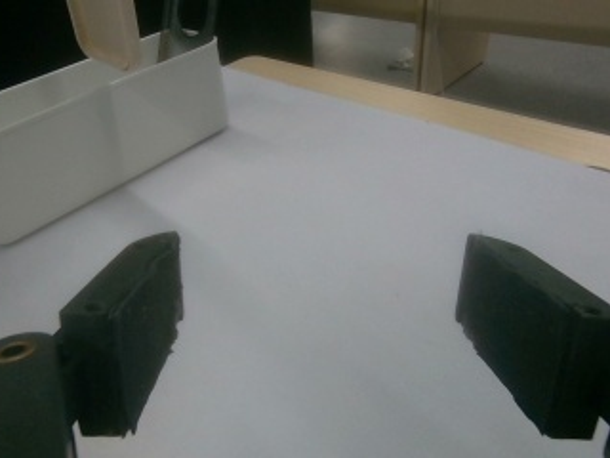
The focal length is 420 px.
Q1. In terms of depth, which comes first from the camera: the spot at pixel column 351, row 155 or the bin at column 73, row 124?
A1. The bin at column 73, row 124.

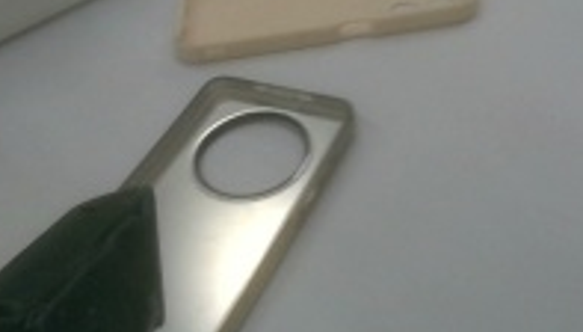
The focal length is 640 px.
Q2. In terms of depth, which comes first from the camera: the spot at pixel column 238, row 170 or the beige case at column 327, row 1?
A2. The spot at pixel column 238, row 170.

